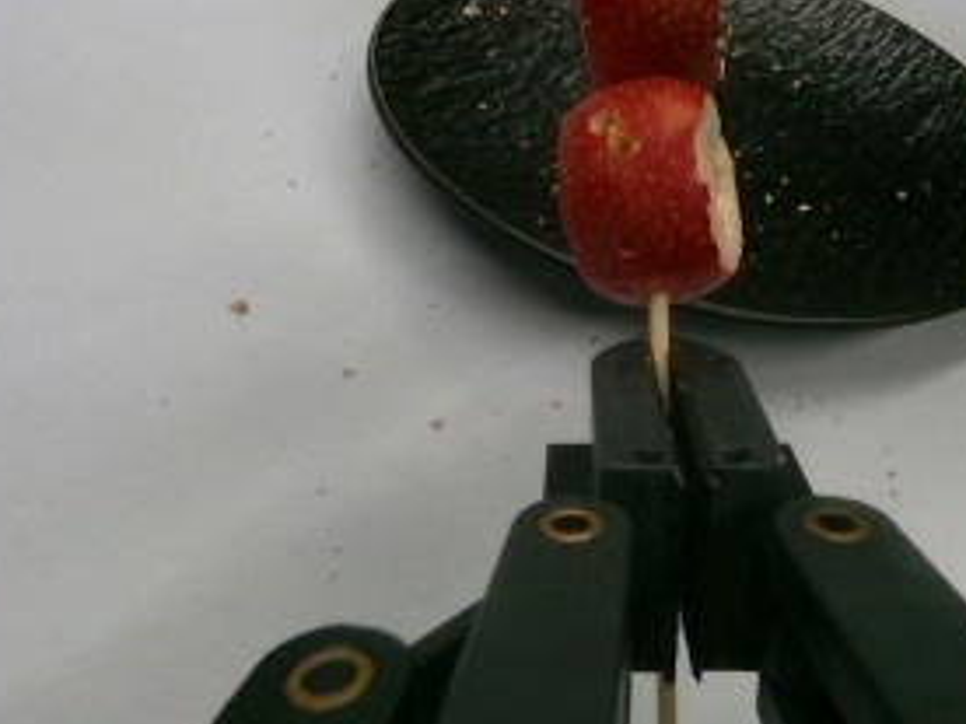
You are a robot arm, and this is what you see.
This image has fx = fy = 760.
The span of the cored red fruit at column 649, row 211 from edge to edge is 0.8 inches.
